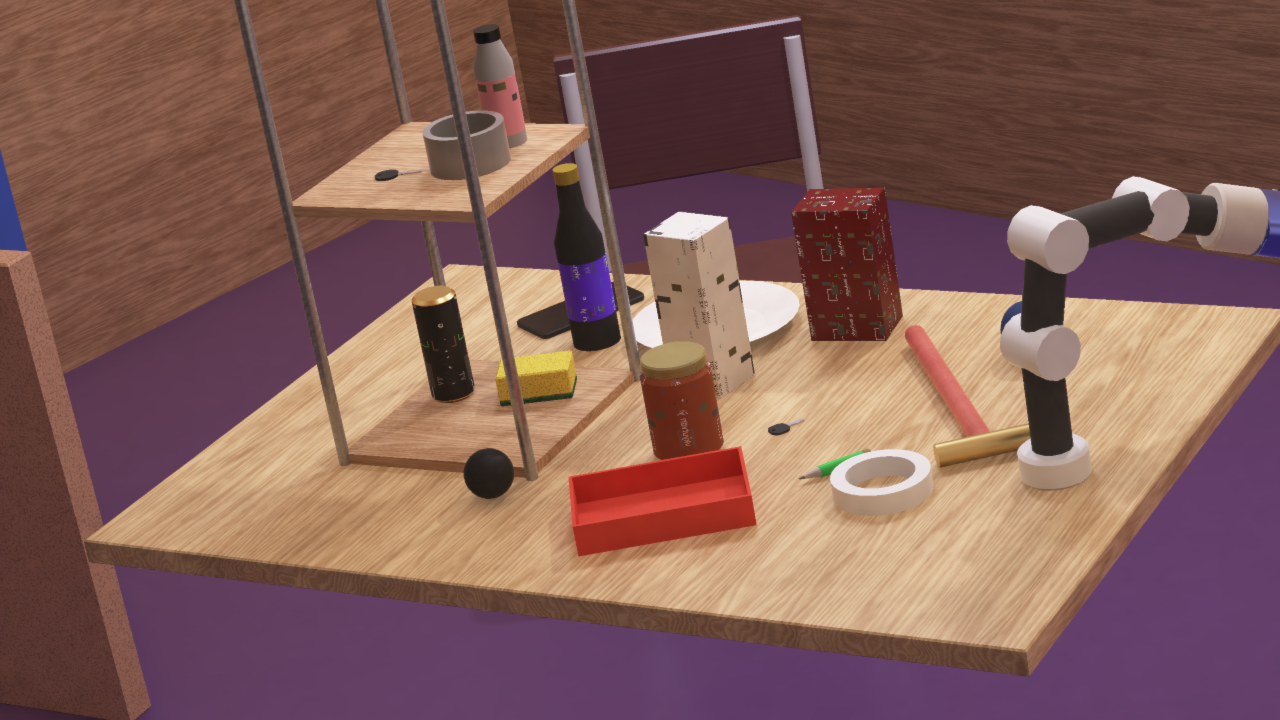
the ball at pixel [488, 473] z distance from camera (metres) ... 3.37
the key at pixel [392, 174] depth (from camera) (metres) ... 3.46
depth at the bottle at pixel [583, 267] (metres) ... 3.70
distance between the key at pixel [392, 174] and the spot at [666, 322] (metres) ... 0.37
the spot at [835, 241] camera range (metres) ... 3.59
